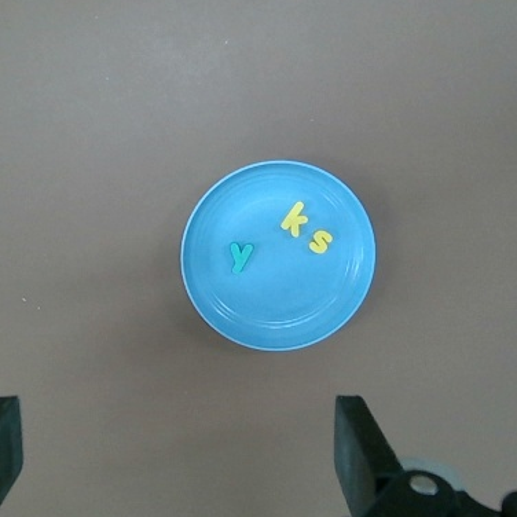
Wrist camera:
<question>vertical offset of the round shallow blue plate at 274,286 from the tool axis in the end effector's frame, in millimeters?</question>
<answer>down: 56 mm</answer>
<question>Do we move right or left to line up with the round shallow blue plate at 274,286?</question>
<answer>right</answer>
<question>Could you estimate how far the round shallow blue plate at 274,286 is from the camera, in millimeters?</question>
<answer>559 mm</answer>
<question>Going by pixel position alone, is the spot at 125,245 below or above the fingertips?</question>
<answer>above</answer>
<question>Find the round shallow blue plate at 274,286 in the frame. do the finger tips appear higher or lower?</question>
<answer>lower</answer>
